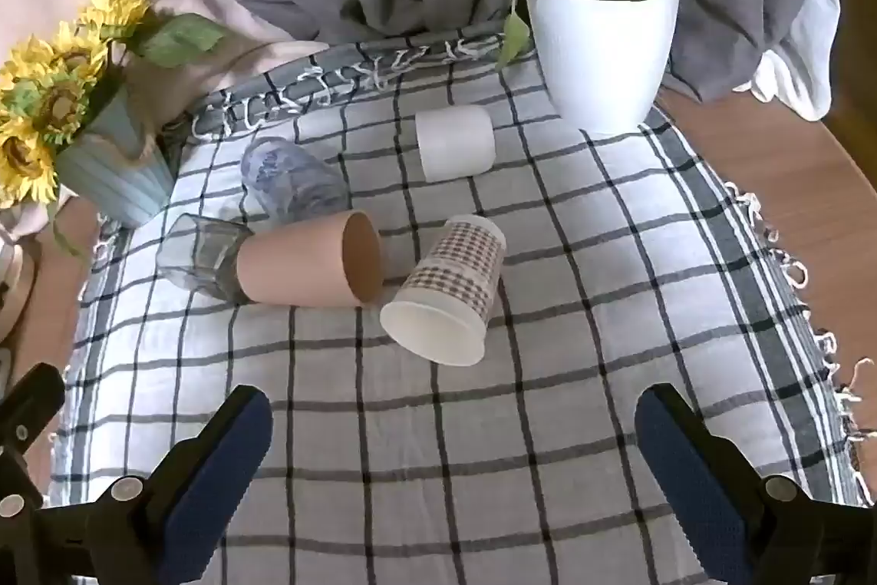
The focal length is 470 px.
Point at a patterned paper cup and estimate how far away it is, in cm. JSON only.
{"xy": [439, 309], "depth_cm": 28.5}
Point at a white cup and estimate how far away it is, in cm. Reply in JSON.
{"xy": [456, 143], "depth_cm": 39.5}
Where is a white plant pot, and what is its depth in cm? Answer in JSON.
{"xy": [601, 49], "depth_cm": 35.0}
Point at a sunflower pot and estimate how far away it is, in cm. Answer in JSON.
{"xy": [115, 167], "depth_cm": 42.2}
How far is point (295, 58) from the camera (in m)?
0.545
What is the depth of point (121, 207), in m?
0.464
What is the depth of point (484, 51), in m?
0.535
